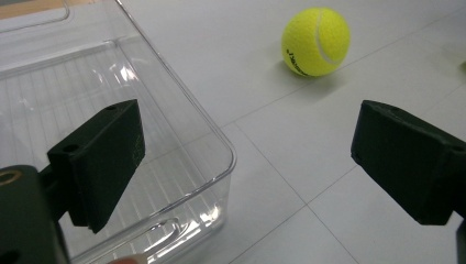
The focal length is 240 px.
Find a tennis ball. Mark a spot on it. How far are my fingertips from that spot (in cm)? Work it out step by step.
Where the fingertips would meet: pixel (243, 121), depth ≈ 10.8 cm
Tennis ball: pixel (315, 36), depth ≈ 21.3 cm
Ahead = object depth - fingertip depth = 21.3 - 10.8 = 10.5 cm
Right of the fingertips ≈ 7.0 cm
Down from the fingertips ≈ -8.1 cm
Straight-line distance = √(ahead² + right² + down²) = √(10.5² + 7.0² + (-8.1)²) = 15.0 cm
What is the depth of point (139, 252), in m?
0.144
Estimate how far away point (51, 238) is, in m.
0.045
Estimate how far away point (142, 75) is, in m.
0.247
